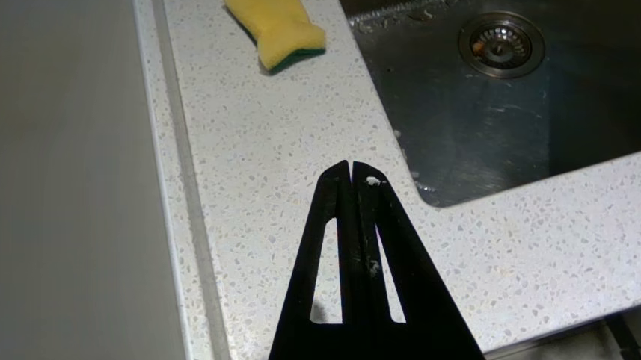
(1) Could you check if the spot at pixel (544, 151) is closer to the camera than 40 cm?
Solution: no
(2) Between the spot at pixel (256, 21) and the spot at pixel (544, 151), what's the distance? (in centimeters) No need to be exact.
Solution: 40 cm
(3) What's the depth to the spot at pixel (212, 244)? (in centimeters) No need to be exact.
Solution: 32 cm
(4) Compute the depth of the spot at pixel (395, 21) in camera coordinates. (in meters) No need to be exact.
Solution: 0.71 m
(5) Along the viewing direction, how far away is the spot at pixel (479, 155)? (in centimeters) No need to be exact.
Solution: 61 cm
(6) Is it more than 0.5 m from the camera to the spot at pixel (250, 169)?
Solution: no
